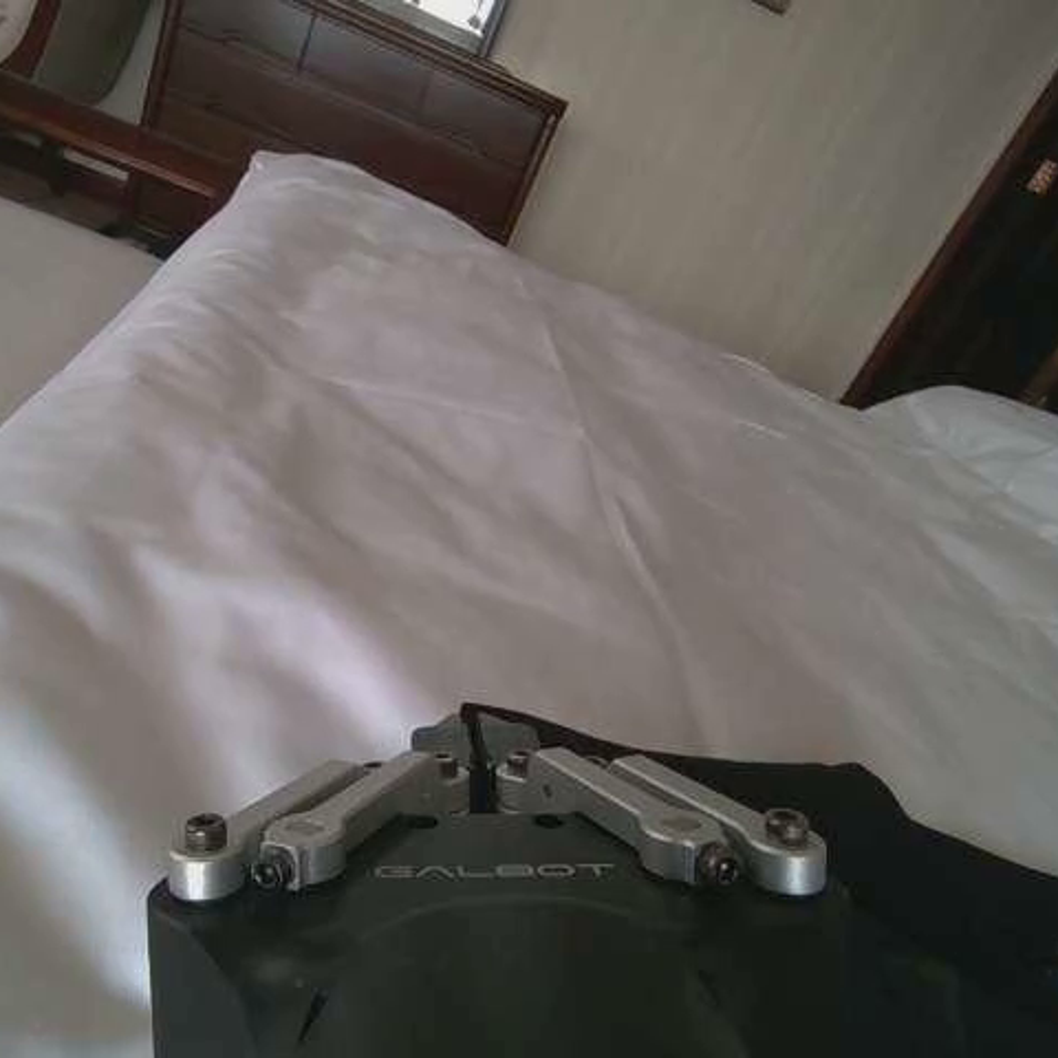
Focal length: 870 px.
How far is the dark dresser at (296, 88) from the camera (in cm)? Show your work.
Physical size ≈ 115.1 cm
Edges: (158, 53), (546, 153)
Size in pixels = sqrt((546 - 158)^2 + (153 - 53)^2) = 401 px
Distance from the camera = focal length * physical size / size in pixels = 870 * 115.1 / 401 = 249.7 cm
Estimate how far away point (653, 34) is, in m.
2.859
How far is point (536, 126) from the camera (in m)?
2.554
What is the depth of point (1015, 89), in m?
2.946
